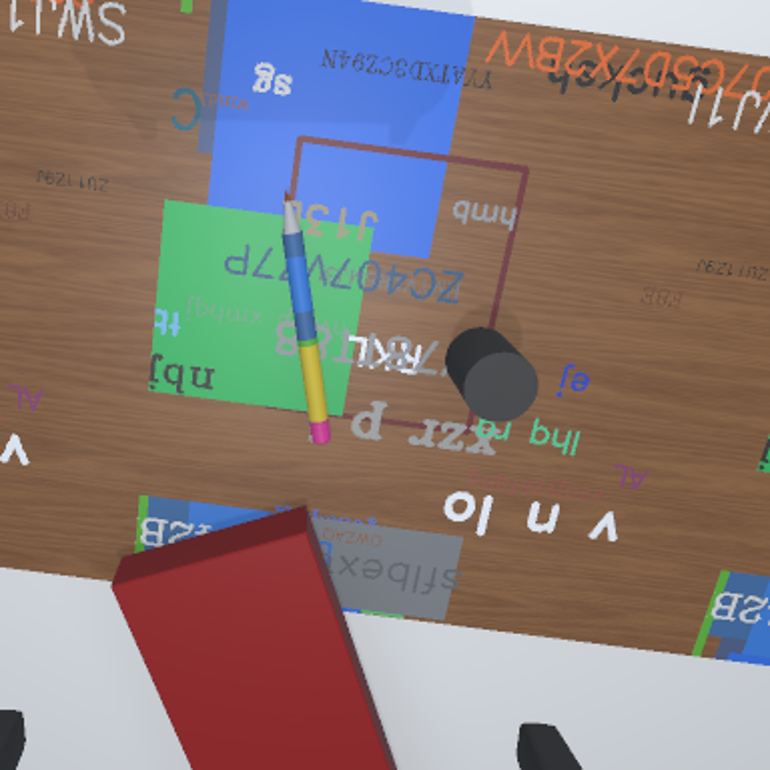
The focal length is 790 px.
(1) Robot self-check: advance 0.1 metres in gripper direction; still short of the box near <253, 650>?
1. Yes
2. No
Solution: 1. Yes
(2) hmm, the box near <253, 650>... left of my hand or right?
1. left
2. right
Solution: 1. left
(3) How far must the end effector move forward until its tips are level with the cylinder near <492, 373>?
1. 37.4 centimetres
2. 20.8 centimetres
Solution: 2. 20.8 centimetres
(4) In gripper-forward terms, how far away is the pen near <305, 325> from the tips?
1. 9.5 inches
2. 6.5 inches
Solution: 1. 9.5 inches
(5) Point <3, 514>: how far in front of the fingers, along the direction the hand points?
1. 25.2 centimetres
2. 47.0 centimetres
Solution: 1. 25.2 centimetres
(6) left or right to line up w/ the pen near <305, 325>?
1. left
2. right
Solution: 2. right
